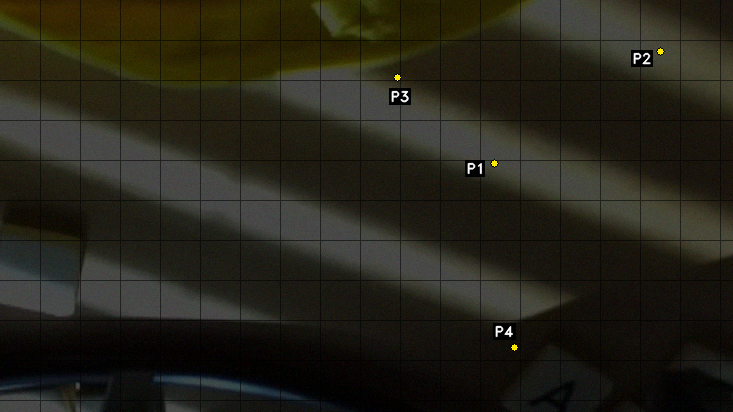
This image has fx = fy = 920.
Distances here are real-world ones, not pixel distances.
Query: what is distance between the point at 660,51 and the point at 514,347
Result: Approx. 2.8 inches.
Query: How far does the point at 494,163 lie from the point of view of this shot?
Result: Approx. 7.9 inches.
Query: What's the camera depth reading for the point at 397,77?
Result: Approx. 7.6 inches.
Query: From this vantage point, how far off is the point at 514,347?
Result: Approx. 8.7 inches.
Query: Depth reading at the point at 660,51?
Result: Approx. 7.7 inches.
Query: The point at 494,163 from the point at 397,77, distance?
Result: Approx. 1.1 inches.
